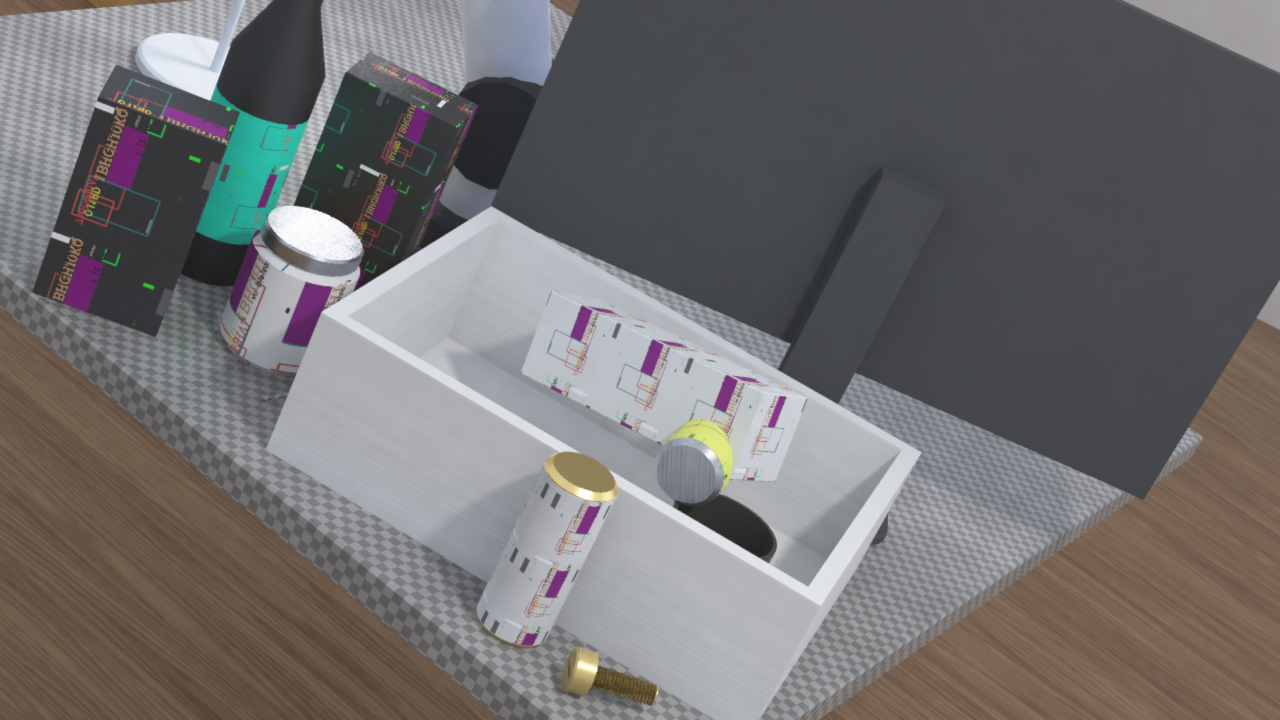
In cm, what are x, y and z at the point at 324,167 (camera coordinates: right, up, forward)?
(-25.8, 15.7, 185.7)

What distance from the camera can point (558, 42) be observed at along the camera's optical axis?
8.565 feet

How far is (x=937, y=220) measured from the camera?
6.034 feet

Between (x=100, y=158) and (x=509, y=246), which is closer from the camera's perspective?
(x=100, y=158)

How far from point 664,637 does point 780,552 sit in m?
0.260

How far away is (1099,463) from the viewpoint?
6.285ft

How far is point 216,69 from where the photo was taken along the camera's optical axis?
2113 millimetres

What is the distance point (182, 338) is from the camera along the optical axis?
1.715m

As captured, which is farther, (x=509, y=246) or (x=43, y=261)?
(x=509, y=246)

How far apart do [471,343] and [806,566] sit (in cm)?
33.2

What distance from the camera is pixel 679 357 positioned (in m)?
1.665

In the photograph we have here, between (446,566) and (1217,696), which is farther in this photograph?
(1217,696)

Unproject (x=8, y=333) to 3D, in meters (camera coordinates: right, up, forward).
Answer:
(-0.802, 0.034, 2.885)

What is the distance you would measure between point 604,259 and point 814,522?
28.0 centimetres

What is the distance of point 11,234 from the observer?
1742 mm

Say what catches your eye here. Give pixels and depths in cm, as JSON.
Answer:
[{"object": "jar", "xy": [288, 286], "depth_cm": 168.5}, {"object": "monitor", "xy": [931, 199], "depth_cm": 180.4}]

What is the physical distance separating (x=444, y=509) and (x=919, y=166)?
499mm

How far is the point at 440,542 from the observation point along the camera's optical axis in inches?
63.25
